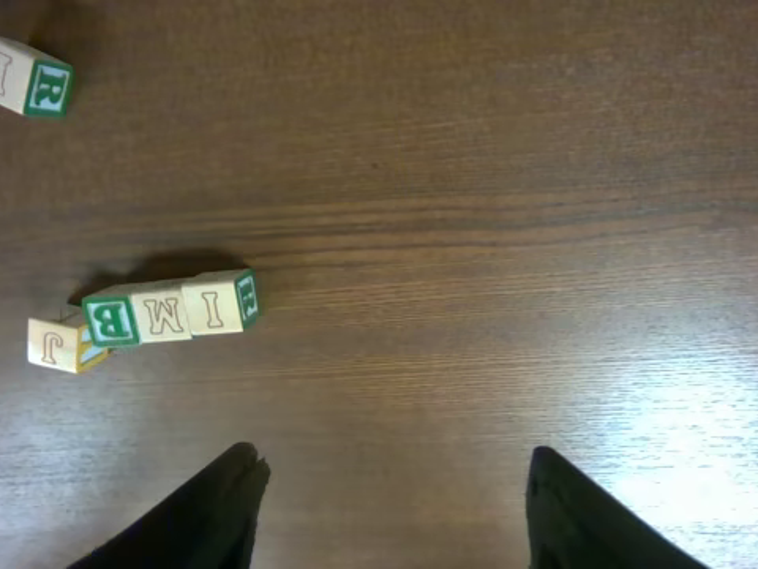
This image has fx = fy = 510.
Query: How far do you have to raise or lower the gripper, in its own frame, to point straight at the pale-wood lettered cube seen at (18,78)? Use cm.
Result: up: 5.9
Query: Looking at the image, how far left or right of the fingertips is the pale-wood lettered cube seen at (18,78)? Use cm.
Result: left: 19.1
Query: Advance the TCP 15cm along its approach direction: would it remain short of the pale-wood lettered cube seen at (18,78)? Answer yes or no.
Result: yes
